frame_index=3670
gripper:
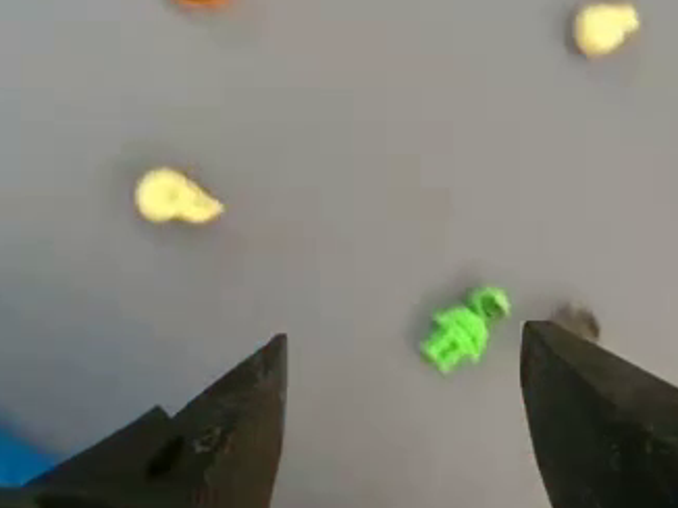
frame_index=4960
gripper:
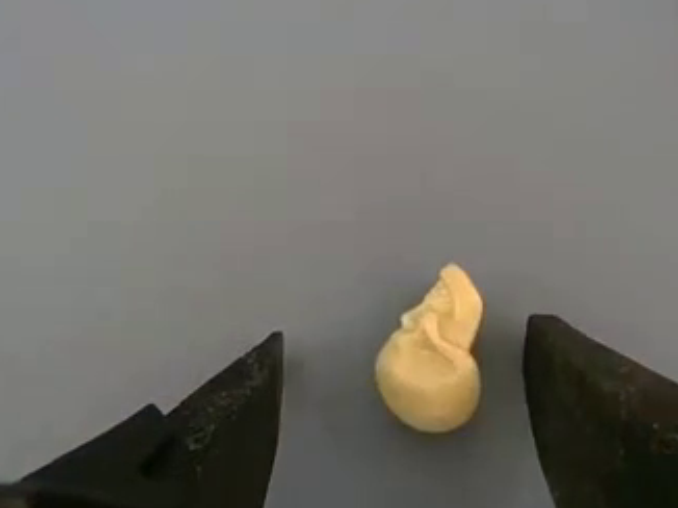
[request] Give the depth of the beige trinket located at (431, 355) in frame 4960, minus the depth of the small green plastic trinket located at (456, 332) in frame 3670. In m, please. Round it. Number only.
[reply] -0.14
